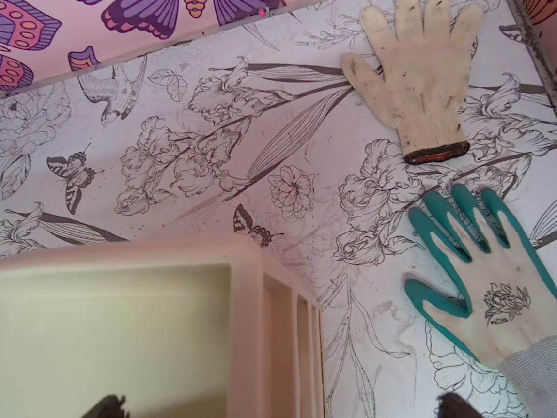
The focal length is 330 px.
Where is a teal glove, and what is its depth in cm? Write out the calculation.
Location: (505, 322)
Endpoints: (454, 342), (554, 284)
Span in the image = sqrt((554 - 454)**2 + (342 - 284)**2) = 116 px
True span ~ 10.6 cm
Distance = focal length * true span / span in the image = 330 * 10.6 / 116 = 30.2 cm
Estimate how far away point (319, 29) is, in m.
0.434
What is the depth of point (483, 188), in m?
0.349
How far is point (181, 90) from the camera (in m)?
0.449
